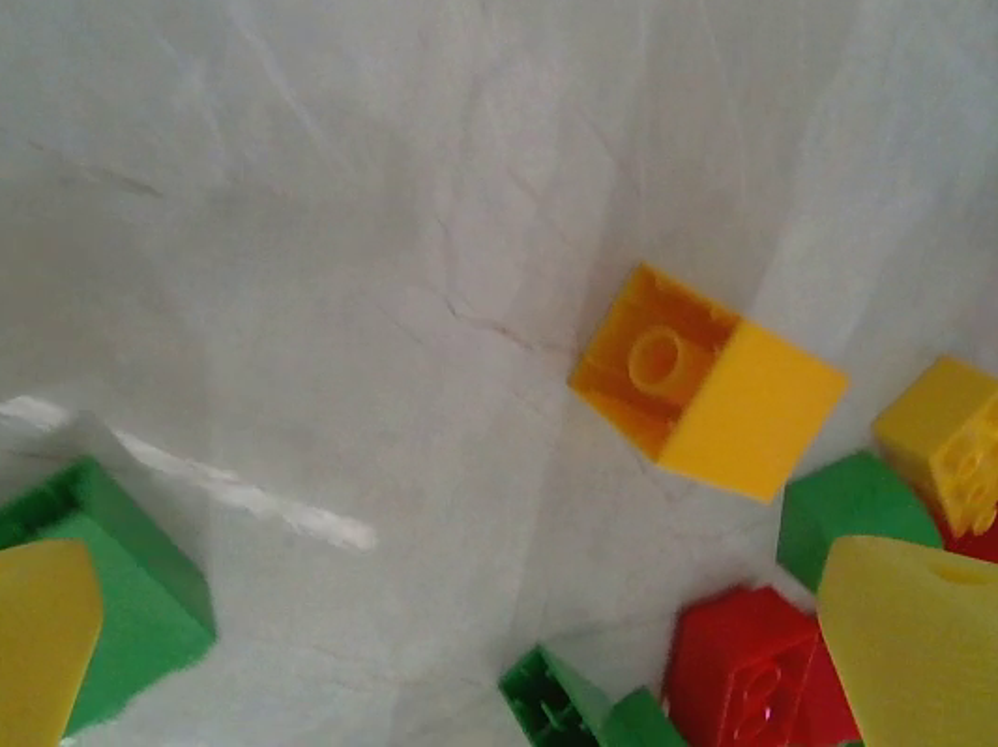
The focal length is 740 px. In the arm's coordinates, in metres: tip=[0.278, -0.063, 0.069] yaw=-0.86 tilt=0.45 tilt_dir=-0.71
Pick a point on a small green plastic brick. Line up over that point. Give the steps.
Small green plastic brick: at (856, 495)
Where the gripper would land: (330, 391)
Offset right in the picture ≈ 0.145 m
Offset up in the picture ≈ -0.063 m
Picture right, in the arm's axes = (cos(yaw), sin(yaw)) = (cos(-0.86), sin(-0.86)) = (0.652, -0.758)
Picture up, in the arm's axes = (-sin(yaw), cos(yaw)) = (0.758, 0.652)
Move = offset right · picture right + offset up · picture up = 0.145 · (0.652, -0.758) + (-0.063) · (0.758, 0.652) = (0.047, -0.151) m
Target = tip + move = (0.278, -0.063) + (0.047, -0.151) = (0.325, -0.214) m
Length of the move = √(0.047² + (-0.151)²) = 0.158 m
Lined up to begin with (within 0.02 m)? 0.158 ≥ 0.02, so no
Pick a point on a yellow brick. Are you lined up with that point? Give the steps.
Yellow brick: at (952, 429)
Where the gripper would land: (330, 391)
Offset right in the picture ≈ 0.168 m
Offset up in the picture ≈ -0.043 m
Picture right, in the arm's axes = (cos(yaw), sin(yaw)) = (cos(-0.86), sin(-0.86)) = (0.652, -0.758)
Picture up, in the arm's axes = (-sin(yaw), cos(yaw)) = (0.758, 0.652)
Move = offset right · picture right + offset up · picture up = 0.168 · (0.652, -0.758) + (-0.043) · (0.758, 0.652) = (0.077, -0.155) m
Target = tip + move = (0.278, -0.063) + (0.077, -0.155) = (0.355, -0.218) m
Length of the move = √(0.077² + (-0.155)²) = 0.173 m
Lined up (within 0.02 m)? 0.173 ≥ 0.02, so no
